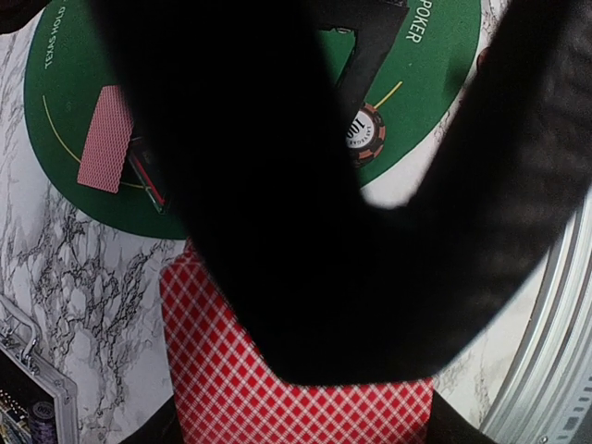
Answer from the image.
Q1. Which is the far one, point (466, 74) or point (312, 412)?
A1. Point (466, 74), I'd say.

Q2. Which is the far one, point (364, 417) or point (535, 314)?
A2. Point (535, 314), I'd say.

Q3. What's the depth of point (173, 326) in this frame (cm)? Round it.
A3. I'd say 6 cm.

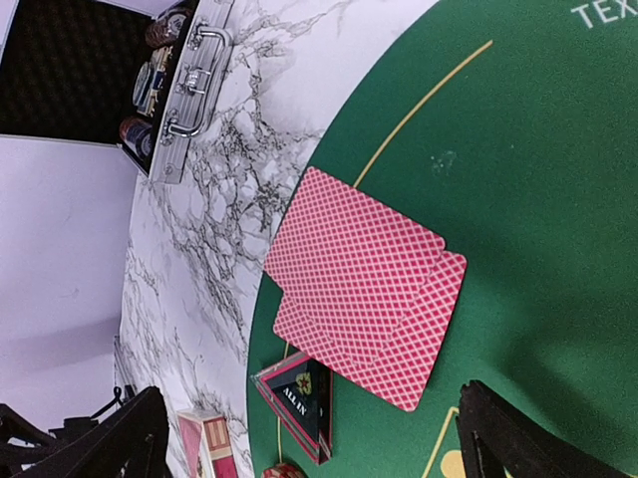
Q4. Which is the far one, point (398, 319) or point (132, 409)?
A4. Point (398, 319), I'd say.

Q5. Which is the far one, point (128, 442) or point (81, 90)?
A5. Point (81, 90), I'd say.

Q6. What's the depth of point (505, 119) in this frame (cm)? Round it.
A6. I'd say 10 cm.

